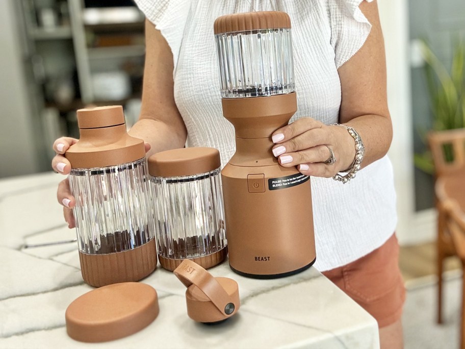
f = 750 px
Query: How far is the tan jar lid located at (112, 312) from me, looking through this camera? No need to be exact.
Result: ~82 cm
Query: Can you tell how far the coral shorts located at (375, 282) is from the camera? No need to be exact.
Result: ~119 cm
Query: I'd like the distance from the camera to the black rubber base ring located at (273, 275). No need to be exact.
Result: ~89 cm
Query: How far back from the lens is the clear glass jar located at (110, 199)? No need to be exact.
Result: ~92 cm
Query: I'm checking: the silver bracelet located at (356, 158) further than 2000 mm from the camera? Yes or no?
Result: no
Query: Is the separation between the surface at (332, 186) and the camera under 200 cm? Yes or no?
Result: yes
